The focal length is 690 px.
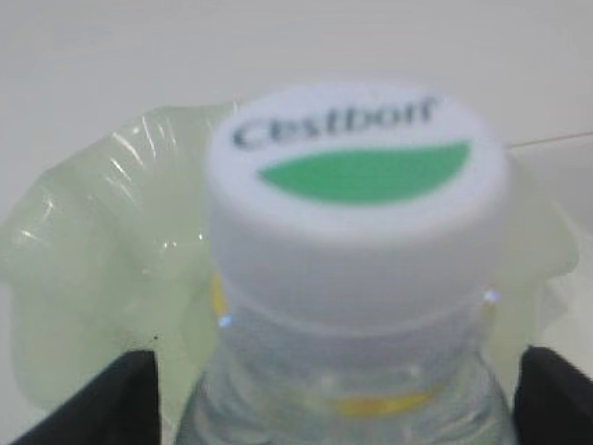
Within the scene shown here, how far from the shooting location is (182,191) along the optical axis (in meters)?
0.338

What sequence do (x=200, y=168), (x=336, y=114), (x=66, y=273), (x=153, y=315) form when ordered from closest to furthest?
1. (x=336, y=114)
2. (x=66, y=273)
3. (x=153, y=315)
4. (x=200, y=168)

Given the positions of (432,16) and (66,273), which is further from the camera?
(432,16)

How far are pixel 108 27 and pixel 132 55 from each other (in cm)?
6.6

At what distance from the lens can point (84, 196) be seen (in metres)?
0.307

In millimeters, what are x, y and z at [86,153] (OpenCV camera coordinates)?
(-96, -32, 318)

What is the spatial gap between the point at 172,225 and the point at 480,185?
14.5 centimetres

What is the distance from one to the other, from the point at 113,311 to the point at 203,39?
0.335 m

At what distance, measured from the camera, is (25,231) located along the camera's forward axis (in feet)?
0.908

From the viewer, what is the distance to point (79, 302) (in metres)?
0.270

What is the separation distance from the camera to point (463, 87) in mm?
483

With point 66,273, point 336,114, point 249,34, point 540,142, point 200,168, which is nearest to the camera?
point 336,114

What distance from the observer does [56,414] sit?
94 millimetres

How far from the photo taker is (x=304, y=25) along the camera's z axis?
0.581m

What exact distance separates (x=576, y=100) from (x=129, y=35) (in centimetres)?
35.5

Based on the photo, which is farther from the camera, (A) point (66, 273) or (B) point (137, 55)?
(B) point (137, 55)

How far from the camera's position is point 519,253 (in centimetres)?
26.7

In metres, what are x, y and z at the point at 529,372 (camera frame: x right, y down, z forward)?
(0.037, 0.024, 0.107)

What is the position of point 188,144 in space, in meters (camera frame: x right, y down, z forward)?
(-0.054, -0.039, 0.344)

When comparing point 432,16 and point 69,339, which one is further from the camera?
point 432,16

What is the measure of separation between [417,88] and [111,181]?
0.248m

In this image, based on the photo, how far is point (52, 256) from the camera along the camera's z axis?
27.8 centimetres

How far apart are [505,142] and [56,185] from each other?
0.865ft
